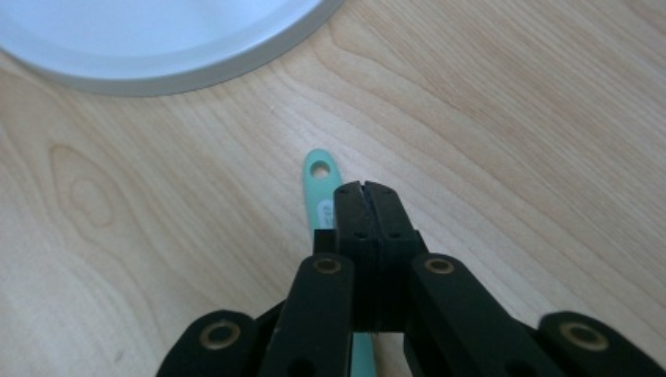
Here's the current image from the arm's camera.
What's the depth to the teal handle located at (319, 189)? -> 12.9 cm.
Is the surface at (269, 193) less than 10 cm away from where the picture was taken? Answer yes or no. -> No.
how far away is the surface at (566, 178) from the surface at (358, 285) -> 10.1 cm.
